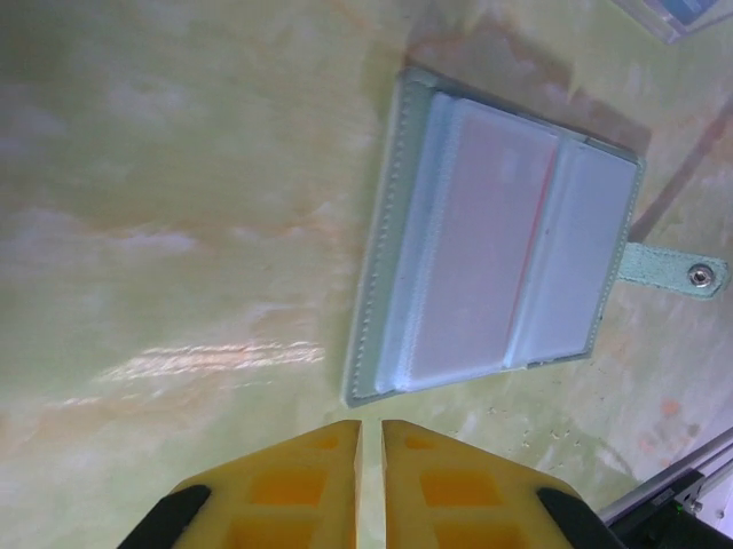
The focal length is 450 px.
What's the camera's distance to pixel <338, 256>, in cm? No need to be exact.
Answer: 13 cm
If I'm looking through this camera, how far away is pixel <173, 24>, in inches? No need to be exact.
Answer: 4 in
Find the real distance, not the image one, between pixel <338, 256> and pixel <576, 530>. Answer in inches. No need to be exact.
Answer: 4 in
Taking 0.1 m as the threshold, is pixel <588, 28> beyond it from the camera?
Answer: Yes
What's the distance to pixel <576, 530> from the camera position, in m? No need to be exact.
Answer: 0.05 m
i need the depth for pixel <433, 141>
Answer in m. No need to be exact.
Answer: 0.13 m
